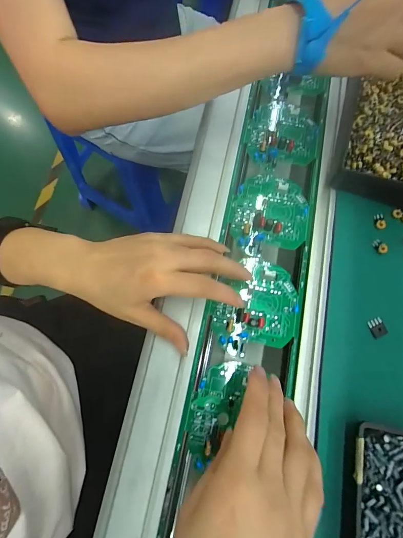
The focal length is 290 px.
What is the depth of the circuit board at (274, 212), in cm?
31.6
